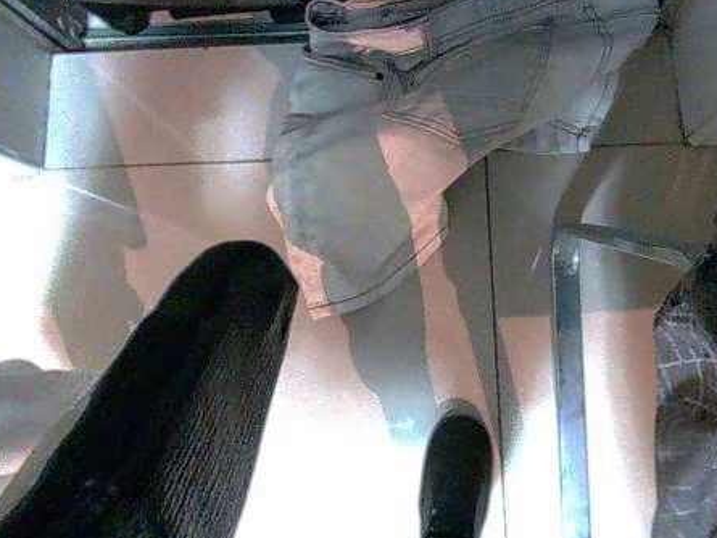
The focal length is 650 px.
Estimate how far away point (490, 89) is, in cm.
57.1
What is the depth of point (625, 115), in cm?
66.3
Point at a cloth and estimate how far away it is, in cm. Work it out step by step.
Location: (416, 86)
Opposite edges: (272, 167), (609, 104)
Size in pixels = √((609 - 272)² + (167 - 104)²) = 343 px
Actual size ≈ 33.0 cm
Depth = focal length · actual size / size in pixels = 650 · 33.0 / 343 = 62.5 cm
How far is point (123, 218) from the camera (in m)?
0.662
